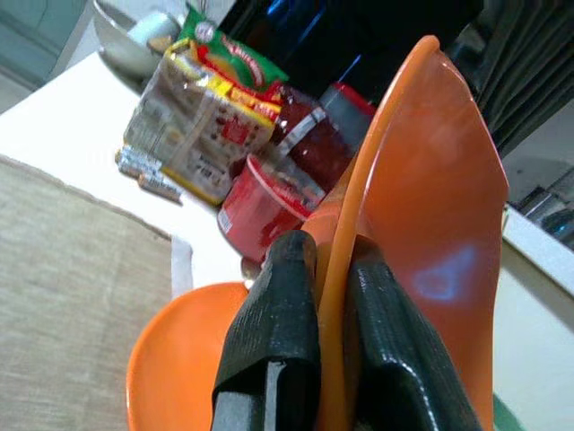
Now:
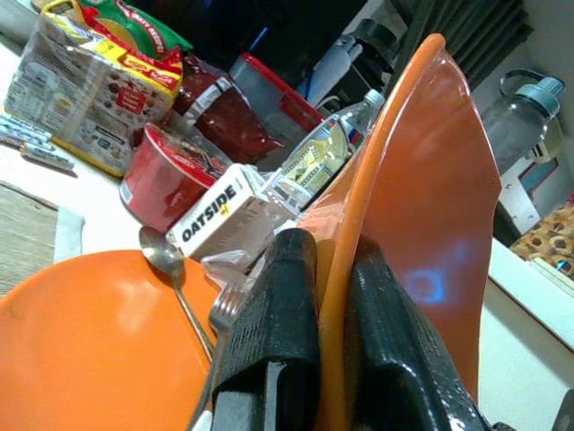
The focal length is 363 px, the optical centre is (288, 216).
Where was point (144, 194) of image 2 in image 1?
[244, 224]
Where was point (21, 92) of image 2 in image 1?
[139, 125]
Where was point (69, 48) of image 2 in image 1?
[185, 86]
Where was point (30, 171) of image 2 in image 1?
[145, 201]
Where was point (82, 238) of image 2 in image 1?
[192, 268]
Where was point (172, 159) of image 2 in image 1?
[273, 191]
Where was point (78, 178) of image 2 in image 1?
[183, 206]
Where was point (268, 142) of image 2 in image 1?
hidden
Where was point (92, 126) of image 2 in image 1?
[197, 156]
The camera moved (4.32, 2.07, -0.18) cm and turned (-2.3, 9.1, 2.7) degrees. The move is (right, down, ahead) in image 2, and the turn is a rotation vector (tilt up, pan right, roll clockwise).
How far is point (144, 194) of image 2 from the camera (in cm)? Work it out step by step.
Match in image 1: (244, 224)
Lens distortion: small
Without the rotation = (244, 224) rotated by (2.3, -9.1, -2.7) degrees = (184, 213)
Disparity in x = 184 − 144 = 40 px
Pixels from centre = 184 − 288 = -104 px
Depth = (focal length × move right − pixels from centre × move ahead) ÷ disparity = (363 × 4.32 − (-104) × (-0.18)) ÷ 40 = (1568.16 − 18.72) ÷ 40 = 1549.44 ÷ 40 = 38.7 cm
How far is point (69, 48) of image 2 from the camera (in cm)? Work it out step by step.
Match in image 1: (185, 86)
Lens distortion: small
Without the rotation = (185, 86) rotated by (2.3, -9.1, -2.7) degrees = (110, 67)
Disparity in x = 110 − 69 = 41 px
Pixels from centre = 110 − 288 = -178 px
Depth = (focal length × move right − pixels from centre × move ahead) ÷ disparity = (363 × 4.32 − (-178) × (-0.18)) ÷ 41 = (1568.16 − 32.04) ÷ 41 = 1536.12 ÷ 41 = 37.5 cm
